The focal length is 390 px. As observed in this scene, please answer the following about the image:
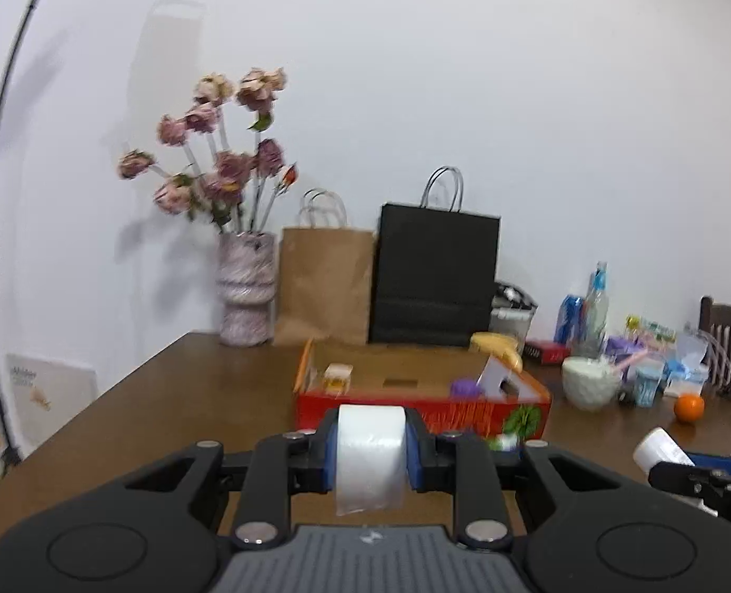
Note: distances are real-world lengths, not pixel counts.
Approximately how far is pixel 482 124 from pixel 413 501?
2.787ft

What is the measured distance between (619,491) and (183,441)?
0.464 meters

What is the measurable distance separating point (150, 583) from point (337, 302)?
80.6cm

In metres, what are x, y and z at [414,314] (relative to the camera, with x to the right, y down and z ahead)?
(0.103, 0.037, 0.818)

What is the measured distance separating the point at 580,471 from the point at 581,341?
3.035 ft

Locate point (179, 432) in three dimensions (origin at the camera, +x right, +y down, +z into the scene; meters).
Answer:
(-0.234, 0.167, 0.430)

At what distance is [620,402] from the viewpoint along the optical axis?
63.1 centimetres

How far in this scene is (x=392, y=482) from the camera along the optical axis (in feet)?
0.383

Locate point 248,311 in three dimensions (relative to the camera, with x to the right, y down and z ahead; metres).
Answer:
(-0.249, 0.030, 0.808)

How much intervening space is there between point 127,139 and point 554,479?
43.80 inches

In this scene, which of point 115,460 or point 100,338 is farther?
point 100,338

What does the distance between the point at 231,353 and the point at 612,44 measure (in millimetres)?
1355

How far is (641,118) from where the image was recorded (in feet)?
2.853

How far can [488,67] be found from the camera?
84.4 centimetres

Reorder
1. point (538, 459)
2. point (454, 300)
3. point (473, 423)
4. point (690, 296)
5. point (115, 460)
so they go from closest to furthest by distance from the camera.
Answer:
1. point (538, 459)
2. point (115, 460)
3. point (473, 423)
4. point (454, 300)
5. point (690, 296)

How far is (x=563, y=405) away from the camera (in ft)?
2.013

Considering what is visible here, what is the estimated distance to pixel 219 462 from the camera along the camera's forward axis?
0.090 metres

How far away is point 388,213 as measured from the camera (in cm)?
79.9

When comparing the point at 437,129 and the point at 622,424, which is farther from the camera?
the point at 437,129

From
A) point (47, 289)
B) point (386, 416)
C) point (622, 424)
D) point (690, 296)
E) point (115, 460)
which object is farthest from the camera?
point (690, 296)

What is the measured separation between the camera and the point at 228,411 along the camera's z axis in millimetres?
506

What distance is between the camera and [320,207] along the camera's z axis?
2.912 ft

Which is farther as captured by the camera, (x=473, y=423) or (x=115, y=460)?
(x=473, y=423)
